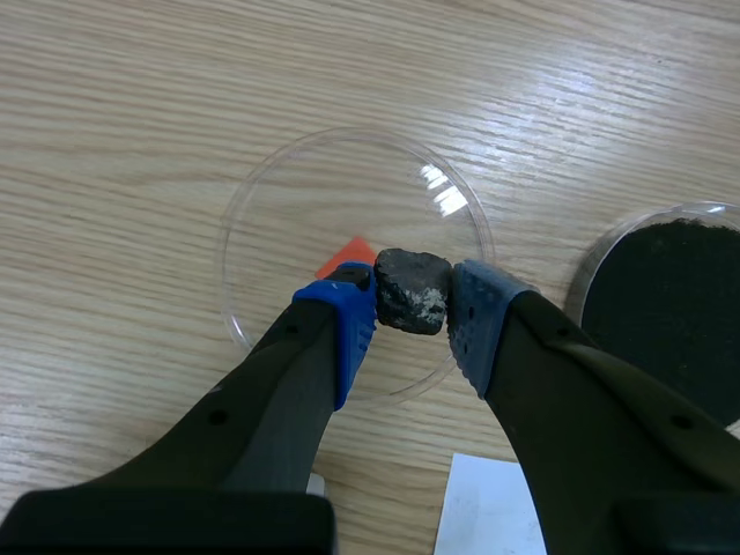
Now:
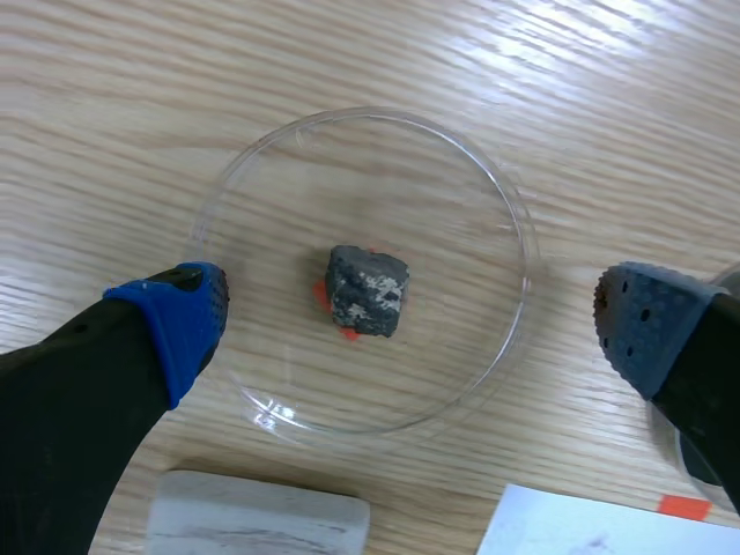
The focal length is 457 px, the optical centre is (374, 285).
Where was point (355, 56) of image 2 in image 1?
[279, 110]
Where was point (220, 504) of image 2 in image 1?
hidden
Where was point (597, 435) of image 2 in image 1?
hidden
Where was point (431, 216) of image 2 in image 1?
[348, 216]
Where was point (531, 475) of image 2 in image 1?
[474, 444]
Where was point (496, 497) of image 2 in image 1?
[446, 469]
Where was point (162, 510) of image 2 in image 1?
hidden
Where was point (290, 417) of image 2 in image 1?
hidden
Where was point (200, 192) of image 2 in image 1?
[173, 214]
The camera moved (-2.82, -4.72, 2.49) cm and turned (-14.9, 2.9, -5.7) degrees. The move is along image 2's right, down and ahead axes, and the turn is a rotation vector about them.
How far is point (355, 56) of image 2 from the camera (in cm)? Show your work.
In image 1: (279, 110)
Lens distortion: small
With the camera's turn undone = (279, 110) rotated by (14.9, -2.9, 5.7) degrees = (265, -61)
Parallax in y = -61 - 56 = -117 px
Pixels from centre = -61 - 285 = -346 px
Depth = (focal length * move down - pixels from centre * move ahead) / parallax = (457 * (-4.72) - (-346) * 2.49) / (-117) = (-2157.04 - (-861.54)) / (-117) = -1295.5 / (-117) = 11.1 cm
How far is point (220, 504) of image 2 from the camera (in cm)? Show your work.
In image 1: hidden, so can't triangulate
Estimated depth: about 12.8 cm
